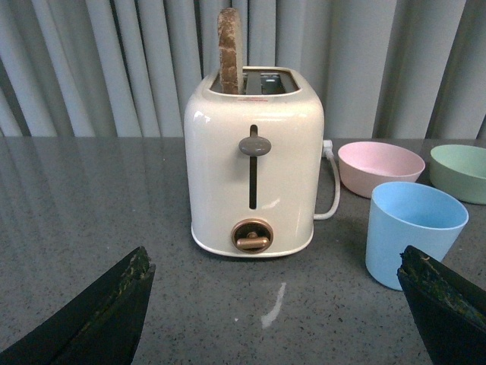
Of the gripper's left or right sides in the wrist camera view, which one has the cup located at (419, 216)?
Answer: Right.
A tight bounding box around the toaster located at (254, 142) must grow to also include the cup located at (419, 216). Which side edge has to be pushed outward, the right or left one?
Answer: Right.
